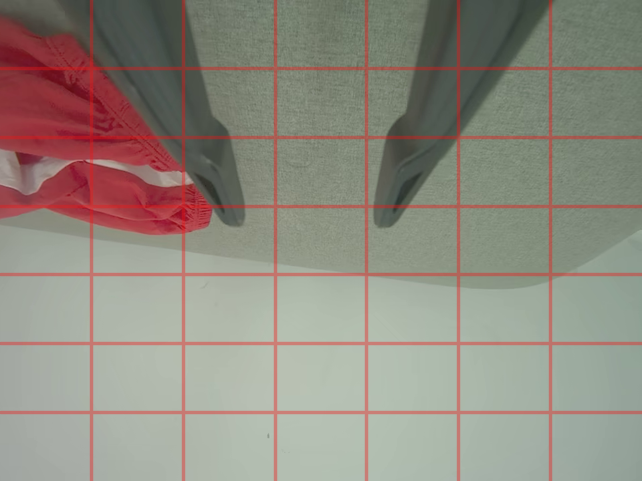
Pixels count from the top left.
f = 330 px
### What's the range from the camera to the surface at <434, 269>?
0.440 metres

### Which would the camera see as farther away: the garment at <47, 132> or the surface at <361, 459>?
the surface at <361, 459>

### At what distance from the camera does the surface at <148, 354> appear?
0.610 metres

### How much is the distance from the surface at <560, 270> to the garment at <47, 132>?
0.560 metres

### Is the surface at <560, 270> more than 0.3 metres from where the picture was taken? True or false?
true

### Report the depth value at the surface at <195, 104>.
0.073 metres

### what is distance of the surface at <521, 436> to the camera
0.554 metres

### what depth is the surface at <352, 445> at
0.551 metres

